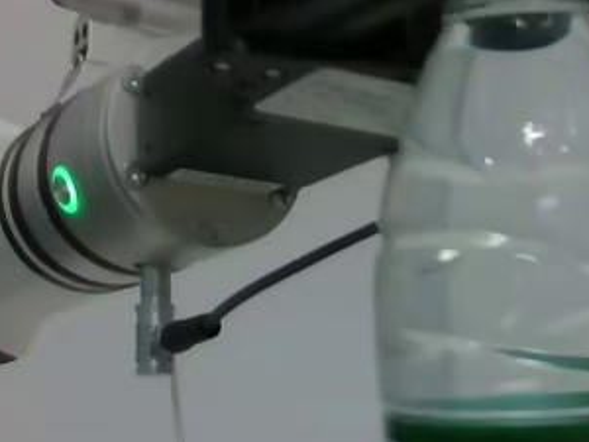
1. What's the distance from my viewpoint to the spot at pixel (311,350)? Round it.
about 31 in
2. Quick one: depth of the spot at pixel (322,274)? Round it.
about 31 in
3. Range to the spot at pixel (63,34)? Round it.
about 29 in
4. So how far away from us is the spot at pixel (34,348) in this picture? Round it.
about 30 in
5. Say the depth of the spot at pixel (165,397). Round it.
about 31 in
